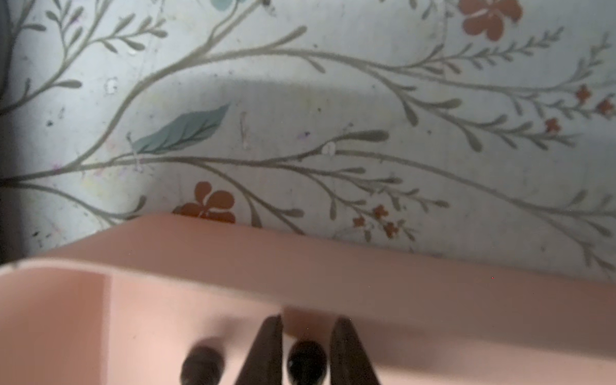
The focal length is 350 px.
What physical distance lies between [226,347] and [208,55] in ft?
0.260

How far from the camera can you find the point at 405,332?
10.5 cm

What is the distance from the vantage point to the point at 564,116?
88mm

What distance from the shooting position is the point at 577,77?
8.5 cm

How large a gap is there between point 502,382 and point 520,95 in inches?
3.02

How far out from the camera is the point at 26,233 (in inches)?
4.17

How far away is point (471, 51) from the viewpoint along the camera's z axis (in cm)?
8.5

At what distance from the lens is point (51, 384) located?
0.316 feet

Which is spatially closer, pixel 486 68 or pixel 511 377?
pixel 486 68

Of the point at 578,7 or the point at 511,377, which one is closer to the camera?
the point at 578,7

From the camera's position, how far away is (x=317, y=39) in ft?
0.283

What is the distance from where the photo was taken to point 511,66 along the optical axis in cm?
8.6

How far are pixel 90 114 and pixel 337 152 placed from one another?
0.228ft

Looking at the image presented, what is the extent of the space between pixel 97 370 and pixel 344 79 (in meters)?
0.108

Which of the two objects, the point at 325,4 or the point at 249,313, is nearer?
the point at 325,4

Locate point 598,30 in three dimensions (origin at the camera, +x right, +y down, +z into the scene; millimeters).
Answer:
(73, -38, 82)

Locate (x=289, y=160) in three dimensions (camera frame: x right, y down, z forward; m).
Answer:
(-0.005, -0.009, 0.096)
